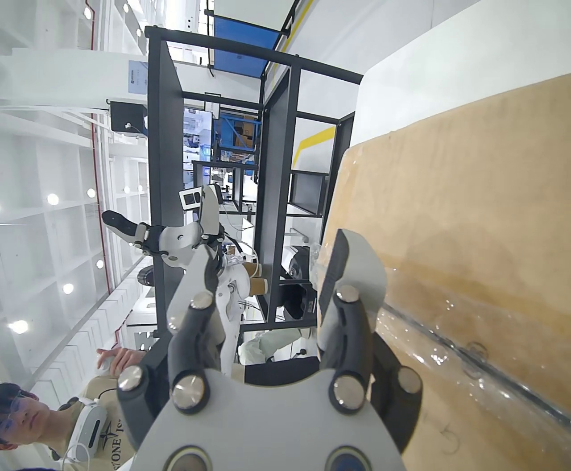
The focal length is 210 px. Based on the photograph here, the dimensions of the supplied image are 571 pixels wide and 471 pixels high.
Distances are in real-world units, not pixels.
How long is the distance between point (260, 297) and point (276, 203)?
1.291ft

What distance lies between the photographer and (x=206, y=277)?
3.71 inches

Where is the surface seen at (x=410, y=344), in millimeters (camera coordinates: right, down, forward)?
(72, 63, 119)

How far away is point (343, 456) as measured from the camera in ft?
0.145

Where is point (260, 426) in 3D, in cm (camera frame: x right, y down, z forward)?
(-0.5, 4.5, 5.0)

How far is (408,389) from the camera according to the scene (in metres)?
0.061

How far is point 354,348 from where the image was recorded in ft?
0.214

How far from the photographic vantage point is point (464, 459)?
8.7 cm

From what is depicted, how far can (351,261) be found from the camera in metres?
0.088

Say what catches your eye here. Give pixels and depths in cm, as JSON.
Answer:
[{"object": "rack", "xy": [277, 178], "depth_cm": 62.3}, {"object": "box", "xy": [445, 200], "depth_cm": 10.8}]

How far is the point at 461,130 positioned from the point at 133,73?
3640 millimetres

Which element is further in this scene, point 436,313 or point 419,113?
point 419,113

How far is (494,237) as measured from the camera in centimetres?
8.5

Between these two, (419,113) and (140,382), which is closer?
(140,382)

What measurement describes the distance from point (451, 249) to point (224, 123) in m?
3.207

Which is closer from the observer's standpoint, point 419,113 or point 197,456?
point 197,456

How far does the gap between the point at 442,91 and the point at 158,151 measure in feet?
1.798

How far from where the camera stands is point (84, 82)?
2.412 m
